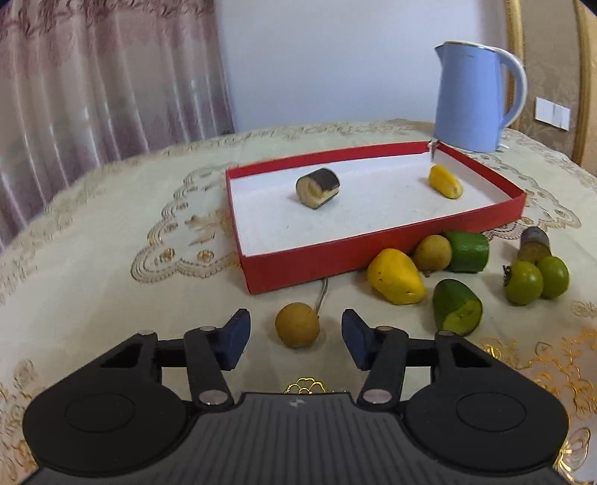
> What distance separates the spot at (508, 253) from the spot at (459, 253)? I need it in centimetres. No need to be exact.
Around 8 centimetres
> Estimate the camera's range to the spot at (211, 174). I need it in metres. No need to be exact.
Around 0.42 metres
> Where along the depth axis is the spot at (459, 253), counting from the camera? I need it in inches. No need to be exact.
Around 8 inches
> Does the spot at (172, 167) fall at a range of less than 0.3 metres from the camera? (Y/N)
N
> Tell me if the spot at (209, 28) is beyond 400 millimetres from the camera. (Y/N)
Y
